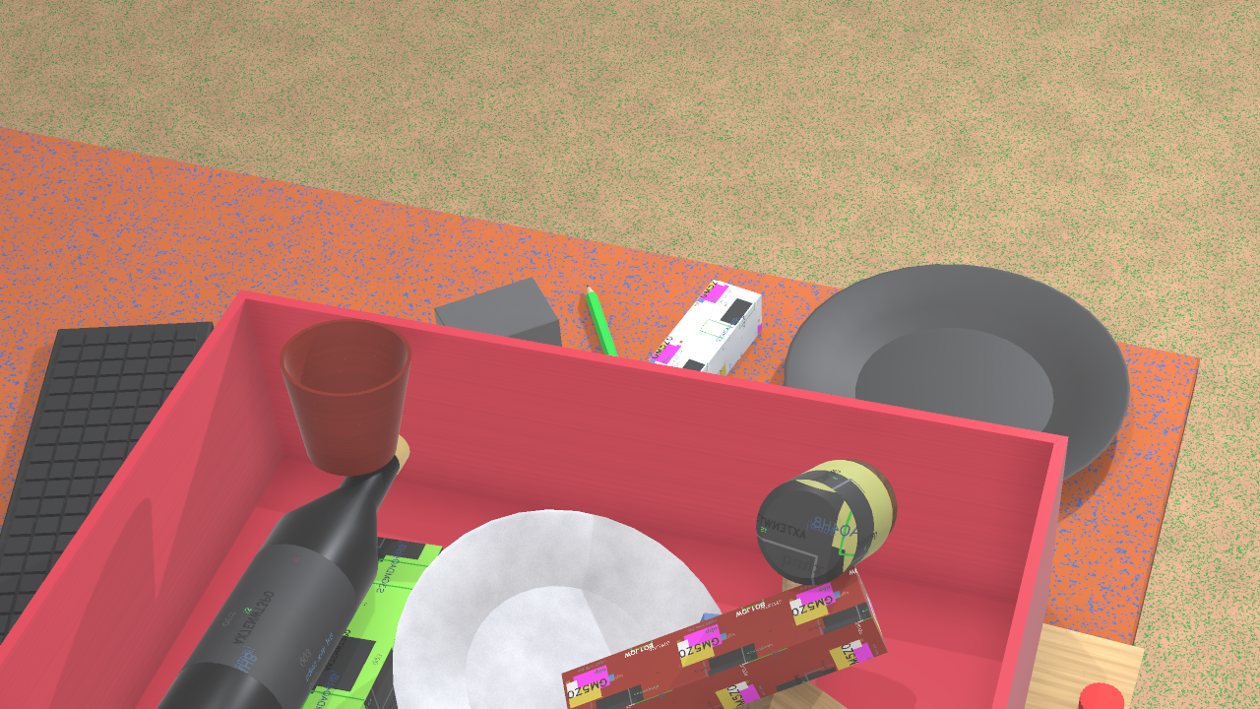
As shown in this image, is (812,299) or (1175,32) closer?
(812,299)

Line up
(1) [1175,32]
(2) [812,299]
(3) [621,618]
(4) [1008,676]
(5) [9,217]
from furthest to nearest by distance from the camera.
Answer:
(1) [1175,32], (5) [9,217], (2) [812,299], (3) [621,618], (4) [1008,676]

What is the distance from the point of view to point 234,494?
1.535 meters

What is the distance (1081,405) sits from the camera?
5.225ft

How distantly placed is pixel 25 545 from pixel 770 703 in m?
0.599

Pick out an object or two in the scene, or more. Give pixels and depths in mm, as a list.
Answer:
- bottle (290,603): 1300 mm
- box (737,653): 1277 mm

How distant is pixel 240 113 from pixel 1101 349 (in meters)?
1.682

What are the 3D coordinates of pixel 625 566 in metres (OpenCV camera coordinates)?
(-0.003, 0.143, 1.390)

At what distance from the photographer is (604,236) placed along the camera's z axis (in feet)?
8.960

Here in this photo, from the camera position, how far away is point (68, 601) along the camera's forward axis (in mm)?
1325

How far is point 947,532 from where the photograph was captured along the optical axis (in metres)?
1.434

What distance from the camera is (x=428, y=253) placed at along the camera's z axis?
1.787 m

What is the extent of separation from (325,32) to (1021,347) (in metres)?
1.726

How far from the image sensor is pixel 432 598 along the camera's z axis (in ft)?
4.391

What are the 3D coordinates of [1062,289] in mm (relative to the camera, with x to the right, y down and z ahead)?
(546, -83, 2605)

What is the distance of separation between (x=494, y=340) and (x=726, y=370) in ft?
0.874

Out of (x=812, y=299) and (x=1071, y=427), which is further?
(x=812, y=299)

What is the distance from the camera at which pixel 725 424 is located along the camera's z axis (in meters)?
1.430
